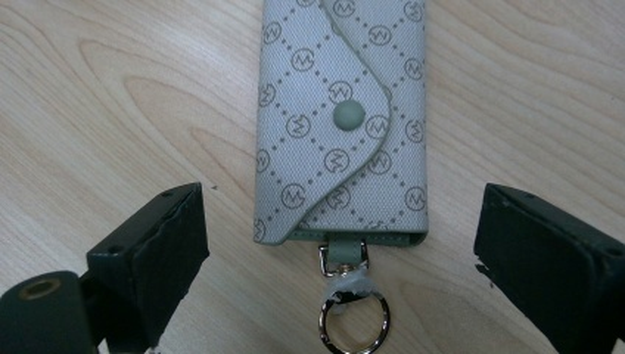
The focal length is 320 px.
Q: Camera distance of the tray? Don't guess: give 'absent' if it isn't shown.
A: absent
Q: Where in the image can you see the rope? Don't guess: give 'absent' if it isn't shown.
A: absent
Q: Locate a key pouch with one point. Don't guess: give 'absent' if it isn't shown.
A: <342, 123>
